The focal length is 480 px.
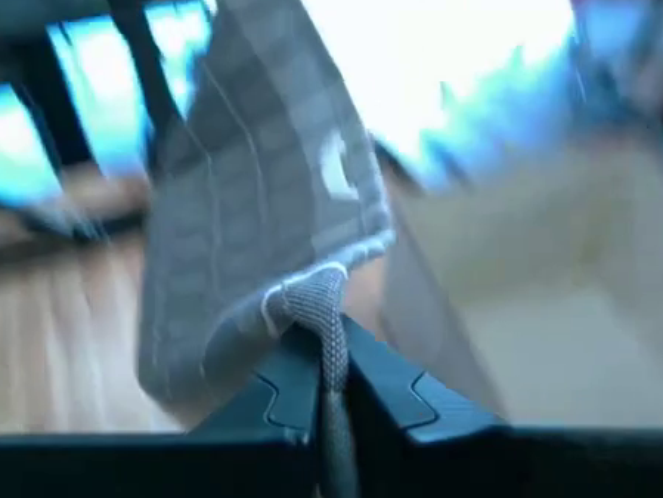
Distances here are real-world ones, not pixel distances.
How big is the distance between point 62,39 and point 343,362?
1.009 m

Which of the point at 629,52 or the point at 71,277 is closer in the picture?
the point at 71,277

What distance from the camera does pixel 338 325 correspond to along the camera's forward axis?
0.298 feet

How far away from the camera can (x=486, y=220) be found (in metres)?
0.583

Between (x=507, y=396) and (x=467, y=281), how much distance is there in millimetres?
155

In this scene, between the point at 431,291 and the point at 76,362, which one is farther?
the point at 76,362

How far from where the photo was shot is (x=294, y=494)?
0.112 feet

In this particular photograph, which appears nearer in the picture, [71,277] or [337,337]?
[337,337]

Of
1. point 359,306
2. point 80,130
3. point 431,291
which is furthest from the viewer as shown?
point 80,130

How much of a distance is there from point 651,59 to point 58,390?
2.844 metres

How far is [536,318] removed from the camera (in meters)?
0.628

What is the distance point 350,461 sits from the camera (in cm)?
8.2

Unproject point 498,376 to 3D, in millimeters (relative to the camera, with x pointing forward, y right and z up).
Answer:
(572, 191, -147)

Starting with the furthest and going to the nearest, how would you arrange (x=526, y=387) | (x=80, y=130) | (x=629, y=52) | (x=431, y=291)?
(x=629, y=52) > (x=80, y=130) > (x=526, y=387) > (x=431, y=291)

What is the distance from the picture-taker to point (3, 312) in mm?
604

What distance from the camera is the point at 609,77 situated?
8.045 ft

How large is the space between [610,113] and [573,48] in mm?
703

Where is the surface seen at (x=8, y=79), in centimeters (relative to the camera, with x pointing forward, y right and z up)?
(84.5, -61.3, 32.4)

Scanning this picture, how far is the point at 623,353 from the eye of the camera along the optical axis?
59.7 cm

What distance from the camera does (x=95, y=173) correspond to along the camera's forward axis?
0.809 meters

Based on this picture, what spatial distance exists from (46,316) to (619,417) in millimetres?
701

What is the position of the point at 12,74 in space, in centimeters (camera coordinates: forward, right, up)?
(84.9, -60.6, 33.3)

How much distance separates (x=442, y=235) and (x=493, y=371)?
169 mm
